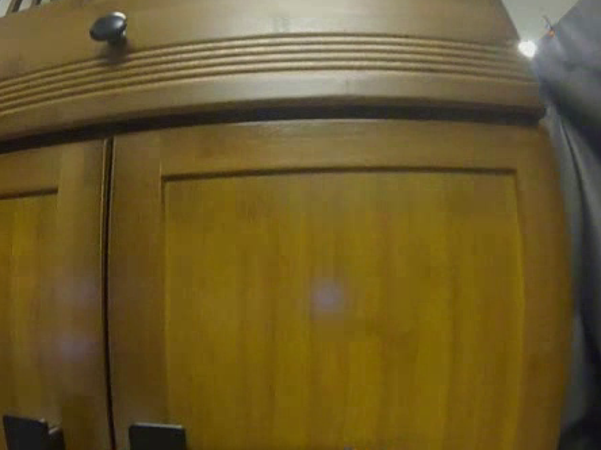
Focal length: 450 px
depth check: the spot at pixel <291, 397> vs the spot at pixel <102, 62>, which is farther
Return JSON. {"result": "spot at pixel <102, 62>"}
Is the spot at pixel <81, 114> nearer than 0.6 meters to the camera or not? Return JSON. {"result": true}
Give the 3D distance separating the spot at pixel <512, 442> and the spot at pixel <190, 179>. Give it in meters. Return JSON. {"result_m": 0.269}
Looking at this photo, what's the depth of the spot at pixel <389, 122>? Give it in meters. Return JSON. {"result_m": 0.253}
